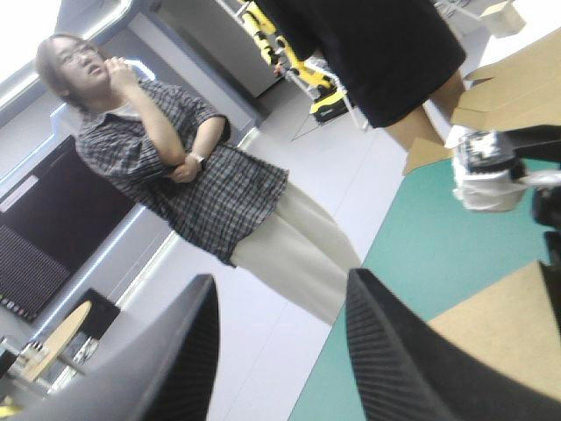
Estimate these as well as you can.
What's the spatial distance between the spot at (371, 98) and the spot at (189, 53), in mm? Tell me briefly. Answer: Roughly 3958 mm.
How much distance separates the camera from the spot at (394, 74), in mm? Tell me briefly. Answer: Its depth is about 1079 mm.
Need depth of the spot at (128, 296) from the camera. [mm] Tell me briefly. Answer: The spot at (128, 296) sits about 4569 mm away.
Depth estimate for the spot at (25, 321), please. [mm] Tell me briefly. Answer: Roughly 4102 mm from the viewpoint.
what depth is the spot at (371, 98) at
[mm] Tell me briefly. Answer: Maybe 1126 mm.
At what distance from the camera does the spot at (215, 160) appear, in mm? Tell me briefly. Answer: It's about 1140 mm away.
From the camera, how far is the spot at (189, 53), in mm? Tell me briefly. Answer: 4695 mm or so.
